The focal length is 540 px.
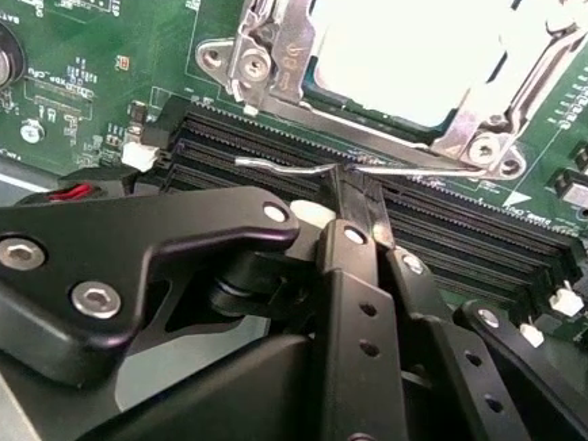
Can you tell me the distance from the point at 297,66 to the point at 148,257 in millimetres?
78

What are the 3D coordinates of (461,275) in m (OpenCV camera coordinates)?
(0.059, 0.019, 0.188)

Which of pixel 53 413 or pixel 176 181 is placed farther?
pixel 176 181

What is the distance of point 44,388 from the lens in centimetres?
7.0

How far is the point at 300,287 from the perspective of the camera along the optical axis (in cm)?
11.6

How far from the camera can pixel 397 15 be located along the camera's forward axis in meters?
0.132

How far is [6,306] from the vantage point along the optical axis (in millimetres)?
69

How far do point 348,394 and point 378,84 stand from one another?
93 millimetres

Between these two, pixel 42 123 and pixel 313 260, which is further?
pixel 42 123

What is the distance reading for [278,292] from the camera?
11.5 cm

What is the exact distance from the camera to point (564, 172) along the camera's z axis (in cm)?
16.1

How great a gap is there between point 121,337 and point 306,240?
0.186ft

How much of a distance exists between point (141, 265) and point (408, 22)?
0.091 meters

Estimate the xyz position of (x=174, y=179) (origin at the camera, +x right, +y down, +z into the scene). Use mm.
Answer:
(-39, -13, 176)

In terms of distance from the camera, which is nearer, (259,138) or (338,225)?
(338,225)

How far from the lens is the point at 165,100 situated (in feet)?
0.541

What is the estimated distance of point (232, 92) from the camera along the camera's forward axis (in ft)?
0.511

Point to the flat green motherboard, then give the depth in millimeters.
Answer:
[75, 10], 151 millimeters
